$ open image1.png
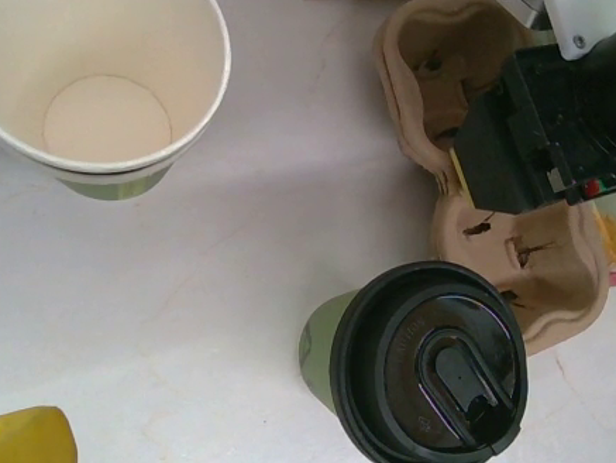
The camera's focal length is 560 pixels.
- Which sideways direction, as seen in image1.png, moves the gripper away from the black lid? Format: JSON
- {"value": "left"}
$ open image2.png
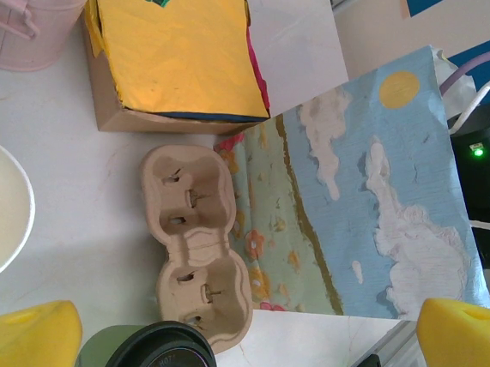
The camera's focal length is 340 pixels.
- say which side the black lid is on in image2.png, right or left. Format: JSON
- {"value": "left"}
